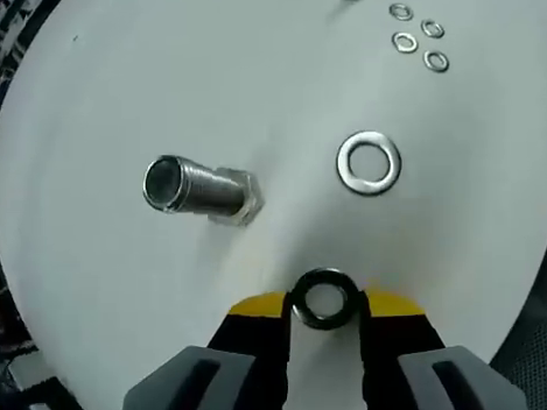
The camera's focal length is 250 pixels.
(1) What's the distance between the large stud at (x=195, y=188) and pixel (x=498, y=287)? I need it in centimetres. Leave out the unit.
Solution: 17.3
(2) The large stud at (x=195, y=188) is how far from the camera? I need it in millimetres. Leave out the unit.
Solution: 79
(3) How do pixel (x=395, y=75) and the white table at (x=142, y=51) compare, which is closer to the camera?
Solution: pixel (x=395, y=75)
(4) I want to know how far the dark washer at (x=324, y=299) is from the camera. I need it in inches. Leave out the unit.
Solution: 4.8
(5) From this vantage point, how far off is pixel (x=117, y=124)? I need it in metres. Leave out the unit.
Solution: 0.163
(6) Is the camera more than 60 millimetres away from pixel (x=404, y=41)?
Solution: Yes
